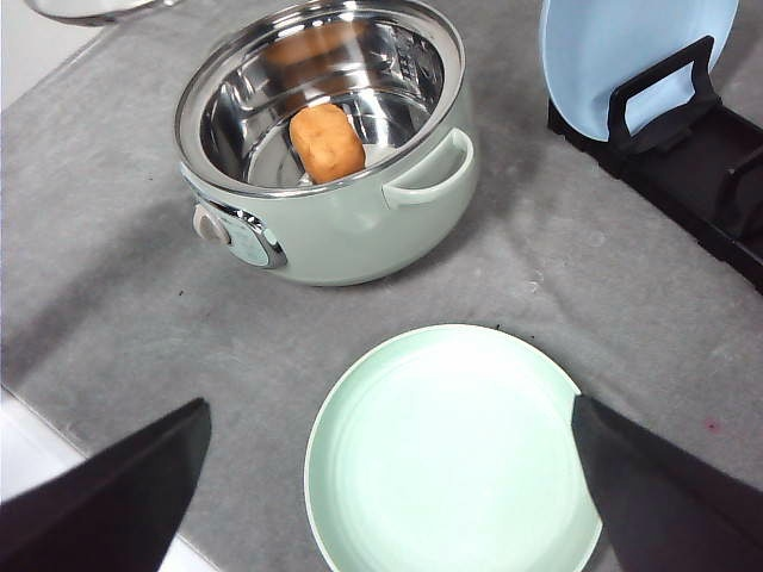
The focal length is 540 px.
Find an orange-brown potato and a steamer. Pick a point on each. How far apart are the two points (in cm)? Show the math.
Orange-brown potato: at (328, 142), depth: about 44.4 cm
Steamer: at (347, 203), depth: about 37.2 cm
Difference in the image plane: about 6.4 cm
Depth difference = 44.4 - 37.2 = 7.2 cm
Distance = sqrt(difference in the image plane^2 + depth difference^2) = sqrt(6.4^2 + 7.2^2) = 9.6 cm
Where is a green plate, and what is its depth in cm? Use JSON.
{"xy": [453, 453], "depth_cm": 37.7}
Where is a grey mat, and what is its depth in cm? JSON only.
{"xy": [109, 287], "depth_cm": 53.6}
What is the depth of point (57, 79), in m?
0.774
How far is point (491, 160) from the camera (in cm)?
52.6
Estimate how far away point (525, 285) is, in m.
0.445
